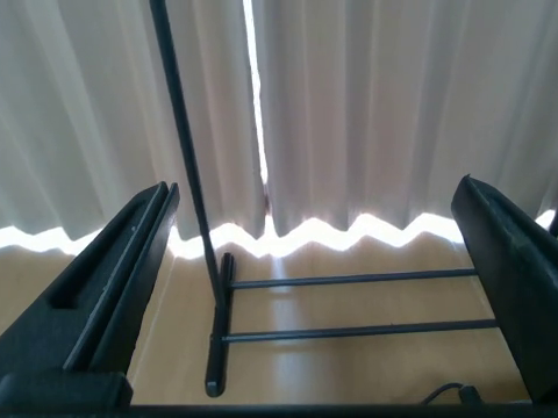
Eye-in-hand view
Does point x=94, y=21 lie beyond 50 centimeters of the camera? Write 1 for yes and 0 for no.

1

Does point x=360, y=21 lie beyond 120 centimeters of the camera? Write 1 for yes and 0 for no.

0

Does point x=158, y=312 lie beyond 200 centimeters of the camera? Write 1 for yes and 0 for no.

0

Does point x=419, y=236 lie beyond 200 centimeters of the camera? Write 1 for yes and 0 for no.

0

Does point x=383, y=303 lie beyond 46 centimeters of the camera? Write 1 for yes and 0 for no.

1

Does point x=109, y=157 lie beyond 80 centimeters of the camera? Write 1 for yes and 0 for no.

1

